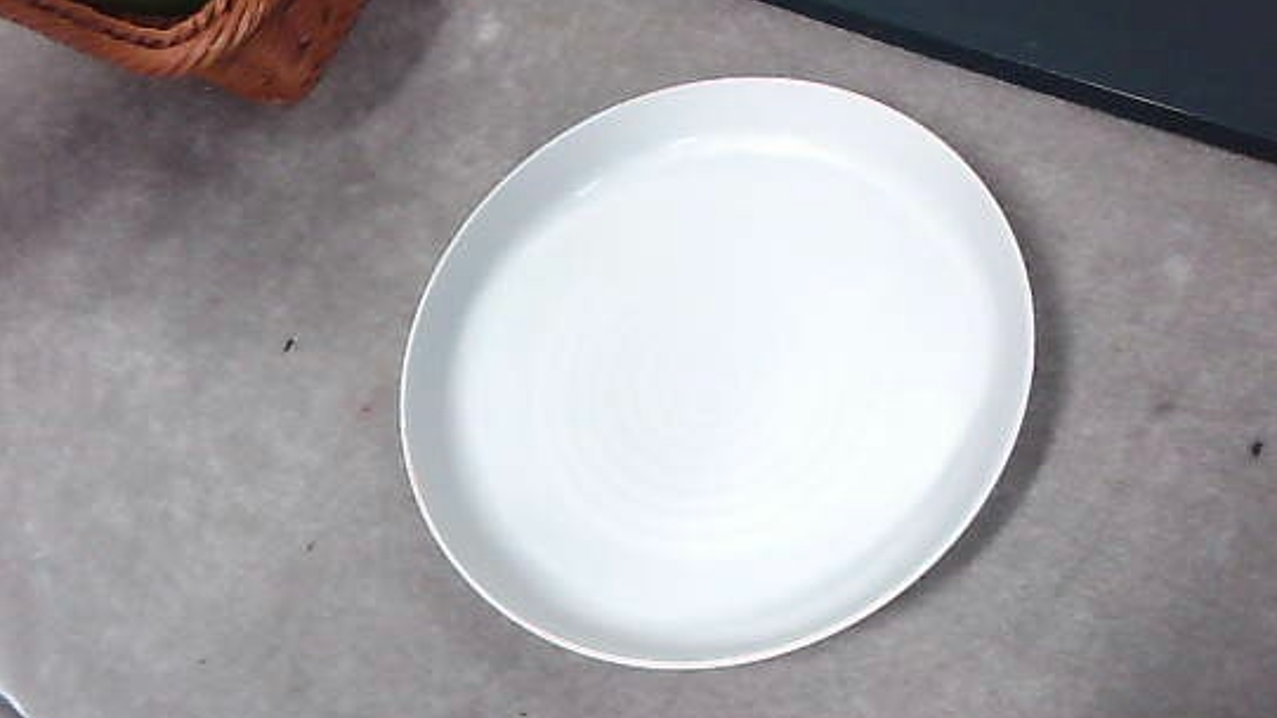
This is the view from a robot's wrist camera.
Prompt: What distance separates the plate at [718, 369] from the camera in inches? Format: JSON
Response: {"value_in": 12.7}

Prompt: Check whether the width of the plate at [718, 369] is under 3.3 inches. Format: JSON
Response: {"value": false}

